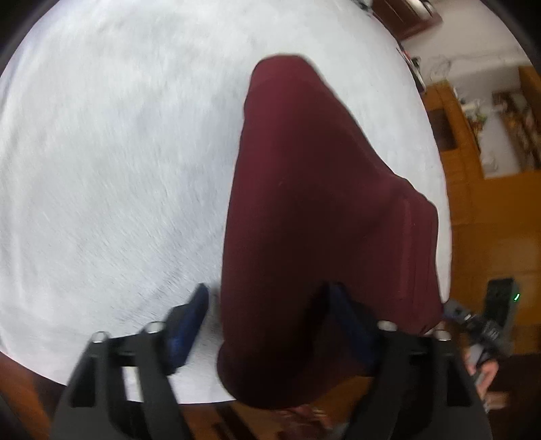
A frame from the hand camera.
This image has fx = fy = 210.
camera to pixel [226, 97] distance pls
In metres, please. 0.128 metres
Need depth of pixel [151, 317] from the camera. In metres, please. 0.101 metres
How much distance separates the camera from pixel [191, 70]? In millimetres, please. 114 millimetres
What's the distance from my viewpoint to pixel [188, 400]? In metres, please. 0.108 metres
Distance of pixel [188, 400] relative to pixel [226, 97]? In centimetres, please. 22.7 centimetres
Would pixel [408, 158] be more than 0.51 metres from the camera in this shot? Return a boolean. false
